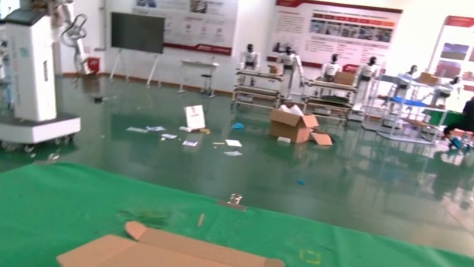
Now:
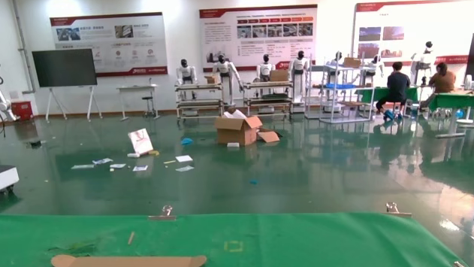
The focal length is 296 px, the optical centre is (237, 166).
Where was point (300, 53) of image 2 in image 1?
[372, 59]
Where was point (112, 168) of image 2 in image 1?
[163, 138]
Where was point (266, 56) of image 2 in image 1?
[335, 55]
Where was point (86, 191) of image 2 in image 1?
[136, 154]
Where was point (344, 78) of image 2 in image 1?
[414, 94]
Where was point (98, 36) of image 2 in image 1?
[173, 7]
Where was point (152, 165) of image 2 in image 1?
[201, 142]
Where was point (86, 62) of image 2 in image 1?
[157, 30]
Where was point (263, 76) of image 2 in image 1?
[327, 76]
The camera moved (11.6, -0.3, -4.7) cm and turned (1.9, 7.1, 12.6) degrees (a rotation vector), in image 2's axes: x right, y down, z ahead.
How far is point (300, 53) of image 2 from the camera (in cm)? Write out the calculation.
In image 1: (372, 59)
Lens distortion: small
Corrected for the turn = (372, 59) rotated by (-1.9, -7.1, -12.6) degrees = (305, 53)
Parallax in x = 305 - 300 = 5 px, too small to triangulate
Estimated depth ≈ 696.6 cm
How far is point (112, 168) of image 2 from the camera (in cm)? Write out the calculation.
In image 1: (163, 138)
Lens distortion: small
Corrected for the turn = (163, 138) rotated by (-1.9, -7.1, -12.6) degrees = (120, 168)
Parallax in x = 120 - 112 = 8 px, too small to triangulate
Estimated depth ≈ 378.4 cm
